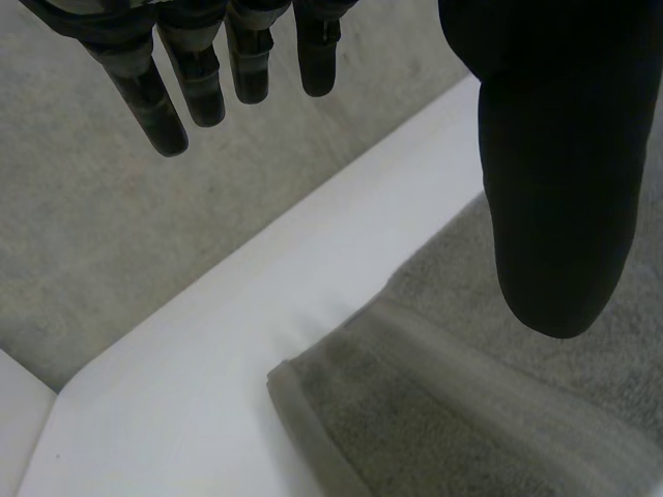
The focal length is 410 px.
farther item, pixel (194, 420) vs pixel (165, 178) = pixel (165, 178)
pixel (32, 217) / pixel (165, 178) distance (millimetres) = 179
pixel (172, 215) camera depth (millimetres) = 615
